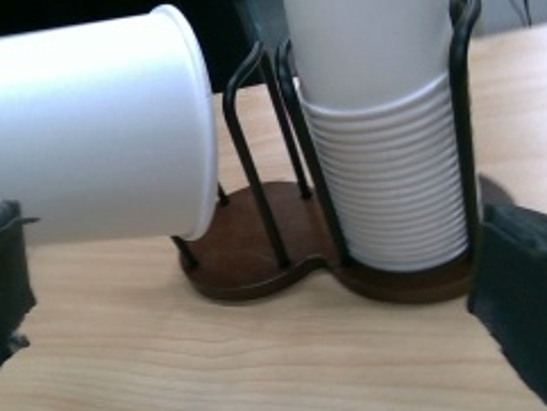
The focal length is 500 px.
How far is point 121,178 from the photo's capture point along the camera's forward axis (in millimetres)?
128

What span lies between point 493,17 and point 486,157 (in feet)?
4.400

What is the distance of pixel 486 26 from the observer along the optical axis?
4.946ft

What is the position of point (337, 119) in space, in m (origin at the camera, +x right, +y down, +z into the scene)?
(0.027, -0.038, 0.221)

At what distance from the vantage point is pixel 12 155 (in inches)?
4.54

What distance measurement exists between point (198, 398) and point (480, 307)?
0.199 metres

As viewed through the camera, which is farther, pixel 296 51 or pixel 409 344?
pixel 409 344

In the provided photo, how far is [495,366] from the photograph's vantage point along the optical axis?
22.8 cm

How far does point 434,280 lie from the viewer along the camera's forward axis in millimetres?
259

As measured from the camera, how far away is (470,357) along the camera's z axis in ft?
0.769

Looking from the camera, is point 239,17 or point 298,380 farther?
point 239,17

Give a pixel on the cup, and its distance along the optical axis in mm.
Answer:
(35, 128), 116 mm

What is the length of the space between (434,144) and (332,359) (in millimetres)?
115

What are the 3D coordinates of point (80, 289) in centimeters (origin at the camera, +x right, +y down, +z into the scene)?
(-14.8, 6.5, 36.5)

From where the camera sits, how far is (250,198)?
1.199 ft

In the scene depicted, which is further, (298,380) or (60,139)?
(298,380)

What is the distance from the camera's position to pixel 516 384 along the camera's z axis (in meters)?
0.220

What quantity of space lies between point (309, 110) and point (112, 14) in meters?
1.317
